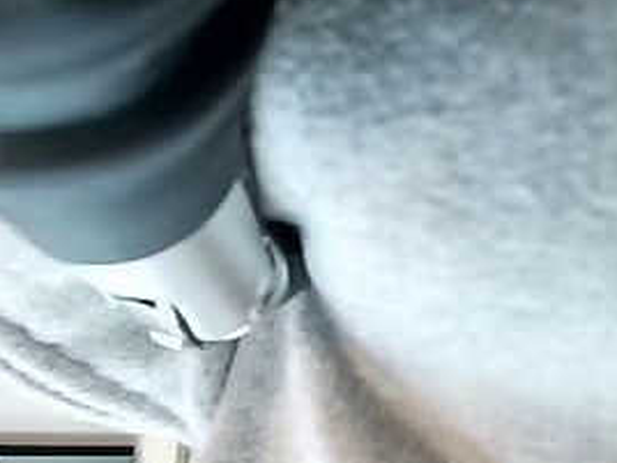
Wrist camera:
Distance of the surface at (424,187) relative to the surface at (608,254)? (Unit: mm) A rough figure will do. In the real scene, the surface at (608,254) and the surface at (424,187) are separated by 21 mm, point to point.
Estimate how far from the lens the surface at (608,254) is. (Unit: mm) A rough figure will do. Seen from the camera, the surface at (608,254) lies at a depth of 79 mm.
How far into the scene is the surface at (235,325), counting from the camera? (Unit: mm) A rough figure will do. Measured from the camera, the surface at (235,325) is 115 mm away.
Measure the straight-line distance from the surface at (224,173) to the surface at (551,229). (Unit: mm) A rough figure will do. The distance of the surface at (224,173) from the surface at (551,229) is about 40 mm.
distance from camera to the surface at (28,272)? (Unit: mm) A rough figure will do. From where the picture was taken, the surface at (28,272) is about 104 mm away.
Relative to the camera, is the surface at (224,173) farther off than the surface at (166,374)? no
